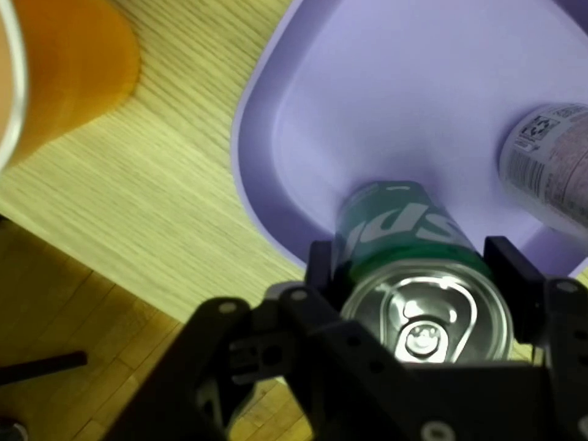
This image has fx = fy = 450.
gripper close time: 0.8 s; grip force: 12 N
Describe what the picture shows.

A black gripper is around a green can above a purple tray on a light wooden table, with a whitish container on the right and an orange cup-like object at the upper left.

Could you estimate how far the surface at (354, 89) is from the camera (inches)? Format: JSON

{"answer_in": 8.6}

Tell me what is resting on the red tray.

The tray is purple, not red; a whitish container is on it.

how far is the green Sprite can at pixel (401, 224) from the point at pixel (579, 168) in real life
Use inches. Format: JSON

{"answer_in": 2.7}

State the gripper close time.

0.8 s

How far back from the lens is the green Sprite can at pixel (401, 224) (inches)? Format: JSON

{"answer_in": 6.2}

